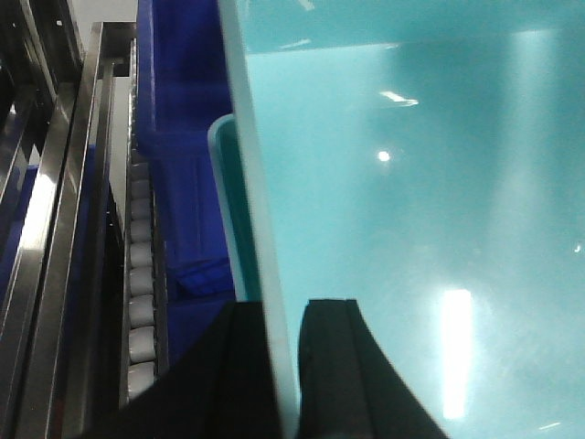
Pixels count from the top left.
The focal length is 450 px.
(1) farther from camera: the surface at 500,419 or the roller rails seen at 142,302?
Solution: The roller rails seen at 142,302.
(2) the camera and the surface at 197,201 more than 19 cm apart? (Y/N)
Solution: Y.
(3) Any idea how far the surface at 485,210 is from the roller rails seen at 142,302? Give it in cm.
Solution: 37.1 cm.
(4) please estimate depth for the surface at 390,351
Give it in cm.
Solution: 19.1 cm.
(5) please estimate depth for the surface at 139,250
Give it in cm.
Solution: 52.4 cm.
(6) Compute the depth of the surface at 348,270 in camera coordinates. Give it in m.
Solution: 0.203 m.
